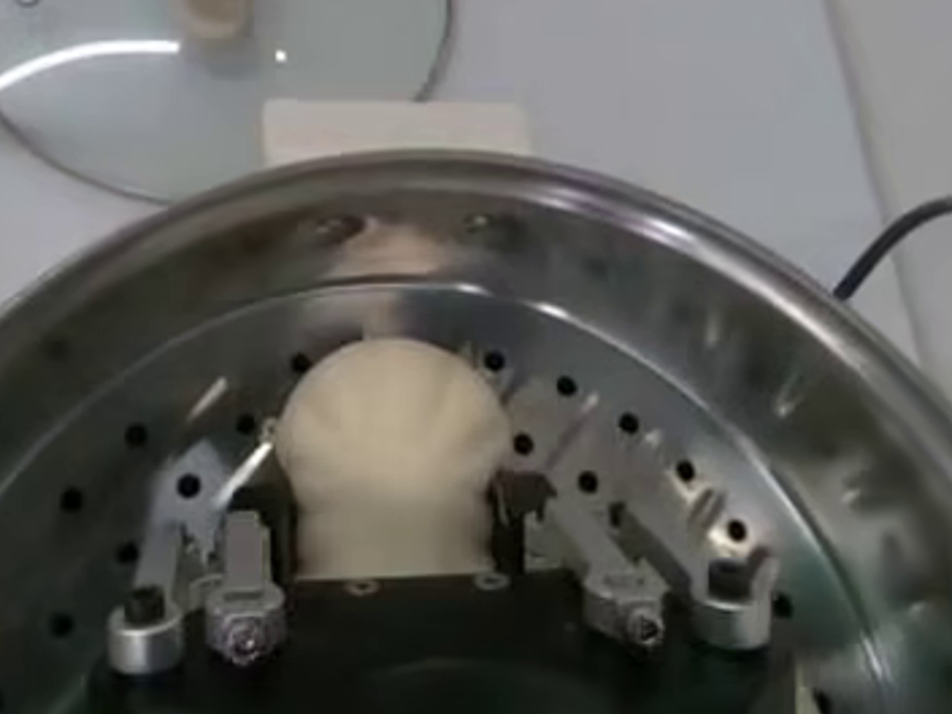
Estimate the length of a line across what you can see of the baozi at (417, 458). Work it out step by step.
Actual size ≈ 5.8 cm
Edges: (285, 471), (508, 450)
Size in pixels = sqrt((508 - 285)^2 + (471 - 450)^2) = 224 px
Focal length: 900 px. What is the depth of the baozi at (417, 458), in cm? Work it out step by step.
Depth = focal length * actual size / size in pixels = 900 * 5.8 / 224 = 23.3 cm
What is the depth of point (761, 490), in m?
0.255
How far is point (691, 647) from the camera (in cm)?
14.7
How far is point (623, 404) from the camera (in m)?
0.279
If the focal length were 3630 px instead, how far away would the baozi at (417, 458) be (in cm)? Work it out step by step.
Depth = focal length * actual size / size in pixels = 3630 * 5.8 / 224 = 94.0 cm
